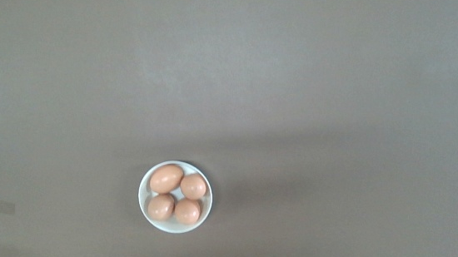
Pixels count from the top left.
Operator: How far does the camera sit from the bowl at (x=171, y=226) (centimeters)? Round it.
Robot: I'd say 53 centimeters.
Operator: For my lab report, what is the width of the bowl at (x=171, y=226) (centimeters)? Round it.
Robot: It's about 12 centimeters across.
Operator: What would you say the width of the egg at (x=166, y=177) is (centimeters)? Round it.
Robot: I'd put it at 4 centimeters.
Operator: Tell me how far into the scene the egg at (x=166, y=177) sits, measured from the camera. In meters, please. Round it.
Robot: Somewhere near 0.52 meters.
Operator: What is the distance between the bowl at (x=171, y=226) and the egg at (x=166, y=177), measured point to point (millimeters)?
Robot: roughly 83 millimeters
